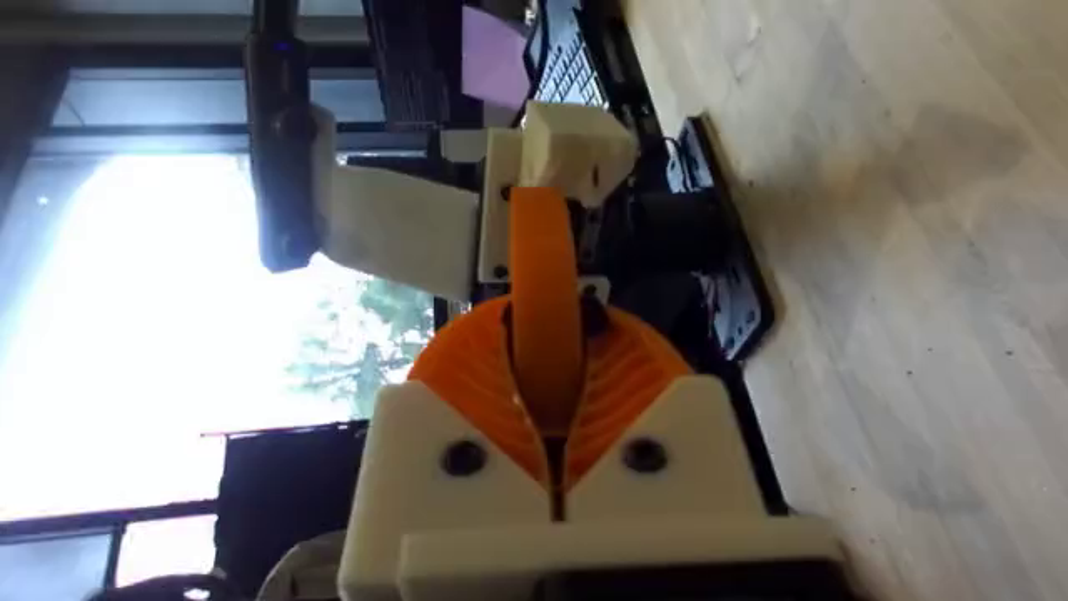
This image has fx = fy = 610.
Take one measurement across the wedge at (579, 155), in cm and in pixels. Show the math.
Physical span ≈ 4.1 cm
Edge pixels: (574, 197), (585, 108)
Span in the image = sqrt((585 - 574)^2 + (197 - 108)^2) = 90 px
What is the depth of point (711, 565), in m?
0.099
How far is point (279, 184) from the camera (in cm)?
32.1
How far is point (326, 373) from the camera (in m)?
2.730
